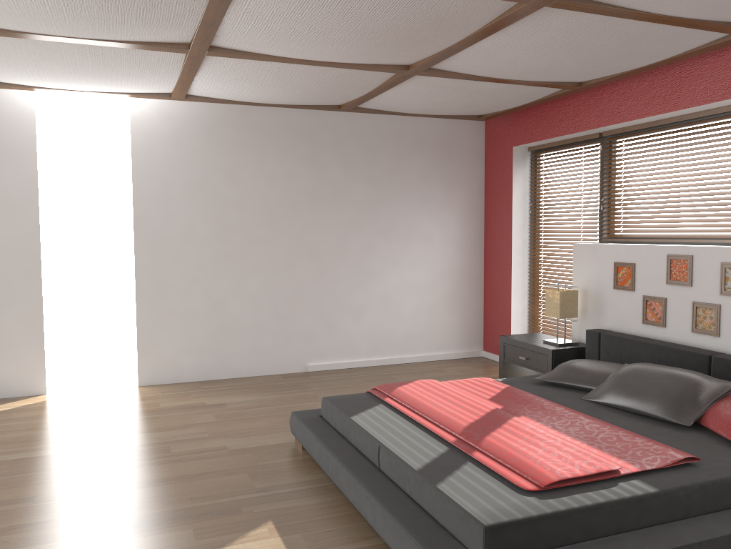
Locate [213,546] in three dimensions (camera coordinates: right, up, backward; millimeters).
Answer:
(-635, -1131, -2636)

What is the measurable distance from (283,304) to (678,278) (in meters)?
3.27

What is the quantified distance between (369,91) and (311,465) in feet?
9.12

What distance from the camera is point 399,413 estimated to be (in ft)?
11.4

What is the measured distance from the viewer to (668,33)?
341 centimetres

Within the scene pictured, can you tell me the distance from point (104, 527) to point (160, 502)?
31 centimetres

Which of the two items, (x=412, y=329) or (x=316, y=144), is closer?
(x=316, y=144)

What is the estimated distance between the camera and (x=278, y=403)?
483cm

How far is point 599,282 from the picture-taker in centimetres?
484

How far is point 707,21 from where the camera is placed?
3.24 meters

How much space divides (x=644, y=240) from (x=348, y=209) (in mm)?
2596

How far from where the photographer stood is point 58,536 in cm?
273

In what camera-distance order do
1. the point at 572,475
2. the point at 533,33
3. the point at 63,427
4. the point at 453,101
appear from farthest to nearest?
the point at 453,101, the point at 63,427, the point at 533,33, the point at 572,475

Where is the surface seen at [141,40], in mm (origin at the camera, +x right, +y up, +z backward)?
(-1250, 1306, -3536)

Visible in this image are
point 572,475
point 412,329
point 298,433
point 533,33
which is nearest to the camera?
point 572,475

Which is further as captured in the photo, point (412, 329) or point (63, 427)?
point (412, 329)

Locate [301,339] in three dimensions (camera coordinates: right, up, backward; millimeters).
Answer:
(-595, -601, -5893)

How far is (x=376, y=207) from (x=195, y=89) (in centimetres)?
206

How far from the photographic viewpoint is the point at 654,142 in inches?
187

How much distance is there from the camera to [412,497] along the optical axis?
266cm

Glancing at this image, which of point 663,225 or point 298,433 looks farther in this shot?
point 663,225

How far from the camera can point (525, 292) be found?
616 cm

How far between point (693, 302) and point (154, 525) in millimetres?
3399
